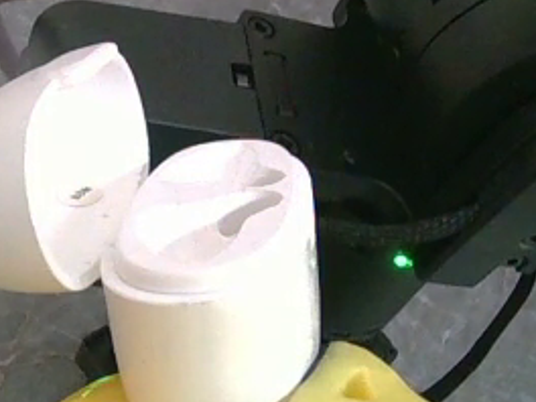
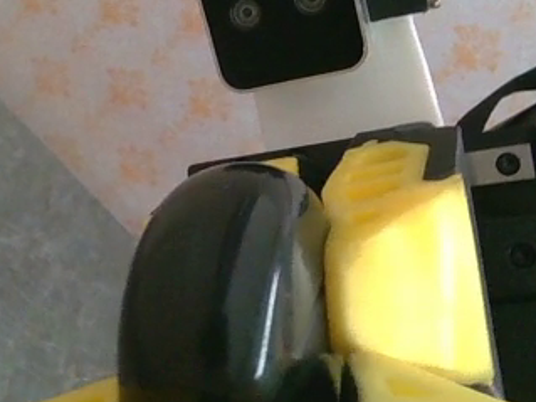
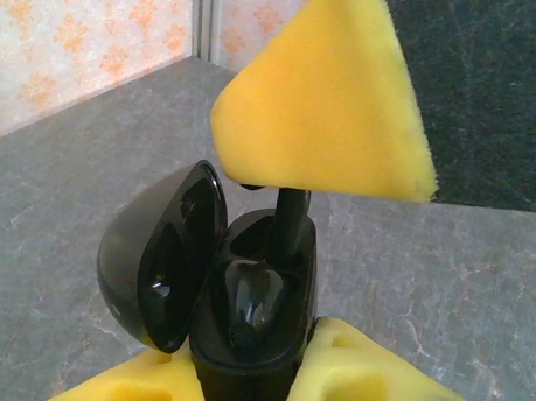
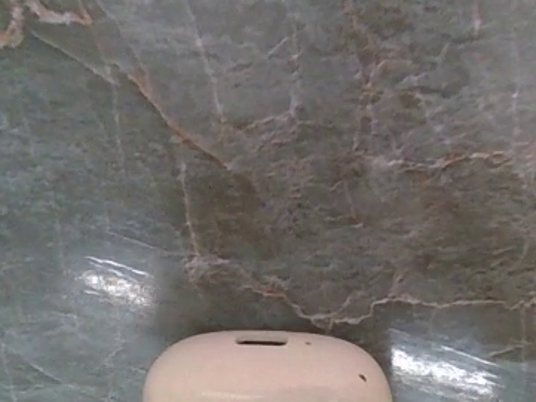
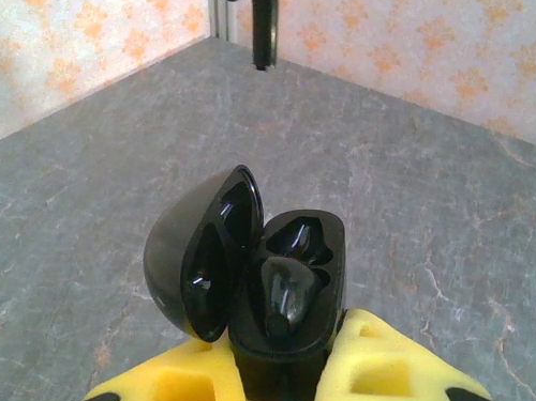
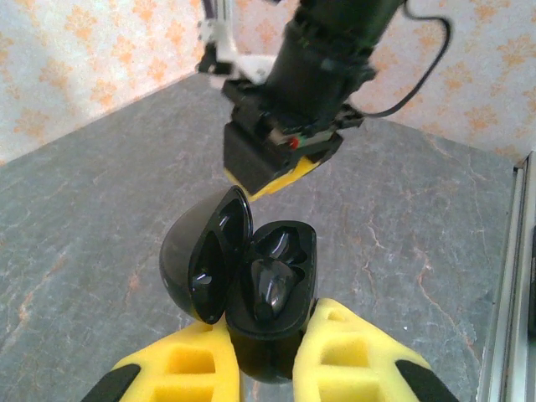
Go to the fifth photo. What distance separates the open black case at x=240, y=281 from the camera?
8.9 centimeters

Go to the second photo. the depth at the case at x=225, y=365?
7.4 centimeters

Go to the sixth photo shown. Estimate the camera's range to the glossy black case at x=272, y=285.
7.5 centimeters

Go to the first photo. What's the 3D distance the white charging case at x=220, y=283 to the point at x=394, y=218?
11.3 centimeters

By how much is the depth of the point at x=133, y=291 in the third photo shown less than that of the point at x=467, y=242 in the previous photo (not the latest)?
38.6 centimeters

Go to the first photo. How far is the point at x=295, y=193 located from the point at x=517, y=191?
7.9 centimeters

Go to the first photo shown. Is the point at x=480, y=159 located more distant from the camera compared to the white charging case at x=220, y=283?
yes

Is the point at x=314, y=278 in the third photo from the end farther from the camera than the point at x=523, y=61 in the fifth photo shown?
no

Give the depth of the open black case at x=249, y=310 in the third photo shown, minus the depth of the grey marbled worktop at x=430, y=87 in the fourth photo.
-2.0 centimeters

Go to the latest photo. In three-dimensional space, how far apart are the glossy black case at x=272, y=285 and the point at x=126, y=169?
51.0 centimeters

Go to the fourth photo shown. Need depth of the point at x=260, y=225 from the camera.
10.5 centimeters

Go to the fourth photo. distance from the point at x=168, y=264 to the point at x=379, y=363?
4.4 centimeters

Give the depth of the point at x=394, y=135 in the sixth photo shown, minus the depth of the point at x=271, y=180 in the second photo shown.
54.5 centimeters

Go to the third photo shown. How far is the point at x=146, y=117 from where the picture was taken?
66.5 centimeters

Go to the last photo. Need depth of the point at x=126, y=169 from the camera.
52.8 centimeters

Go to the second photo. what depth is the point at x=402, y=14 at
17.3 centimeters

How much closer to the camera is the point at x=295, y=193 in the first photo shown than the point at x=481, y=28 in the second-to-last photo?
50.8 centimeters

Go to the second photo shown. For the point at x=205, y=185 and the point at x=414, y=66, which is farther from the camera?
the point at x=414, y=66

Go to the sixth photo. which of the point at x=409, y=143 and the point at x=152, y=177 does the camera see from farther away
the point at x=409, y=143

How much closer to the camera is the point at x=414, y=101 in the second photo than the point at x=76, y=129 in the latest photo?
42.6 centimeters

